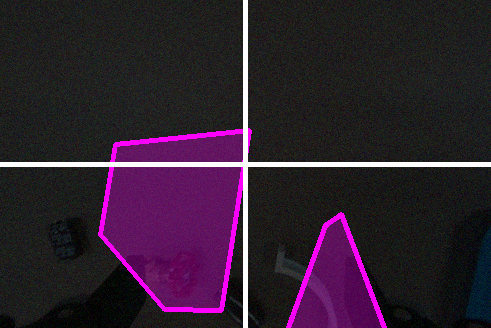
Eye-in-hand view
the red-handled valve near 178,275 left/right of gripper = left
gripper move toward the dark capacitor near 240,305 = left by 0.02m; down by 0.15m; forward by 0.23m
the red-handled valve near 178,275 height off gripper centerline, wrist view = down by 0.10m
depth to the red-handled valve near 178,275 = 0.38m
